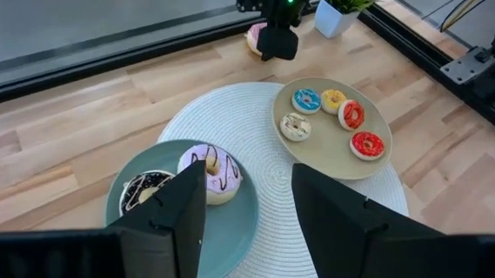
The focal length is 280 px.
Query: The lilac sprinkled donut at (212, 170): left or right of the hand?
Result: left
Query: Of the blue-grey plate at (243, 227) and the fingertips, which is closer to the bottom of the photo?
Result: the blue-grey plate at (243, 227)
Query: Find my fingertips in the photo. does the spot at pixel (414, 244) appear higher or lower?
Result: lower
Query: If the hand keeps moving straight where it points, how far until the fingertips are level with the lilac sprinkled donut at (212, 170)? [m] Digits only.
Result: 0.208
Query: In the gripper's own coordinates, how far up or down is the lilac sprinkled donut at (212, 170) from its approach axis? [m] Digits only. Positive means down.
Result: 0.114
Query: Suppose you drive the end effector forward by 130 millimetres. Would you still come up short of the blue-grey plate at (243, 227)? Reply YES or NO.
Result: YES
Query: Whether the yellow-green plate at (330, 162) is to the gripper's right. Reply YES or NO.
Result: YES
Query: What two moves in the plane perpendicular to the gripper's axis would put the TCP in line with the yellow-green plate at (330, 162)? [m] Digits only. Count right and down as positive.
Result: (0.144, 0.143)
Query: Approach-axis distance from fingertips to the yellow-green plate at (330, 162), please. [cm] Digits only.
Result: 28.6
